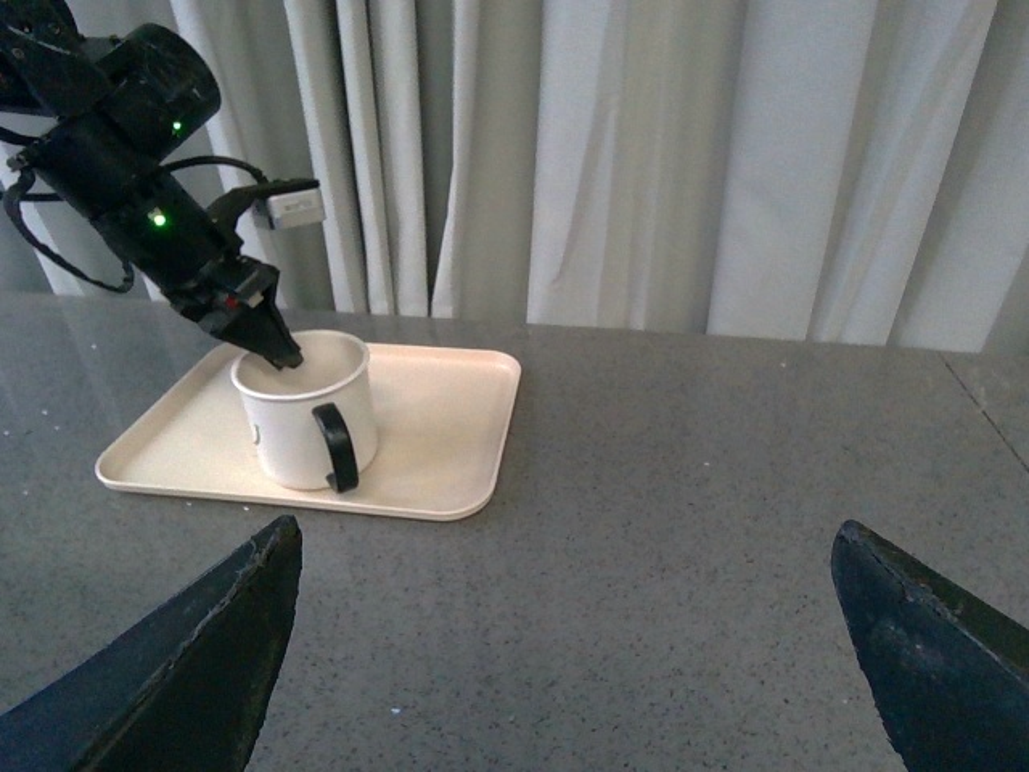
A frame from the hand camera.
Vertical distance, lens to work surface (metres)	0.312
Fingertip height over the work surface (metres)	0.240
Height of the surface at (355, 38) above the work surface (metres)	0.282
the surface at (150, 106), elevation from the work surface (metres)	0.263
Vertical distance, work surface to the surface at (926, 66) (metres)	0.264
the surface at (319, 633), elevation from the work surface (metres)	0.000
